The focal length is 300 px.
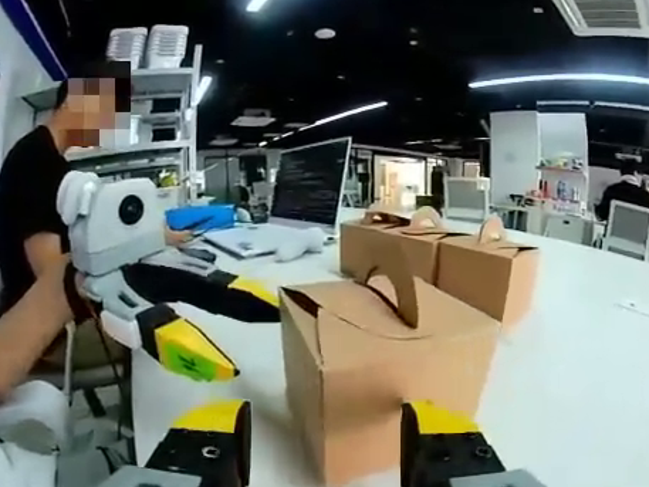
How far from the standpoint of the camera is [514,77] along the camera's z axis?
3.124m

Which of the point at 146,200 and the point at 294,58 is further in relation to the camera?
the point at 294,58

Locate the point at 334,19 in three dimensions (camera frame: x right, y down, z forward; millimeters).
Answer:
(102, -2422, 2541)

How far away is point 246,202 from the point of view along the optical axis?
616.3 cm

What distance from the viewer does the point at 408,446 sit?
82 millimetres

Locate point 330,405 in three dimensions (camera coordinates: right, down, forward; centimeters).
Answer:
(0.2, 6.1, 10.1)

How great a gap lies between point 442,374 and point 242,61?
438.6 cm

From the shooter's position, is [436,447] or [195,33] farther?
[195,33]

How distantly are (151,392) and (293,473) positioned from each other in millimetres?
135

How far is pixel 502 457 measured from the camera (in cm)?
12.1

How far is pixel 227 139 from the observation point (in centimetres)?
571.2

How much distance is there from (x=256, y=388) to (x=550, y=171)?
4242 mm

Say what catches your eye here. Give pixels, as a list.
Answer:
- white table (605, 391)
- seated person (44, 205)

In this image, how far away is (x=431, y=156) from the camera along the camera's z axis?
17.640 ft

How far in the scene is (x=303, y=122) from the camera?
568.3 centimetres

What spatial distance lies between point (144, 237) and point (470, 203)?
2.830 m

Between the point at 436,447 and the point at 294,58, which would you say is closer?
the point at 436,447

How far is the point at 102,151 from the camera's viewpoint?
4.926ft
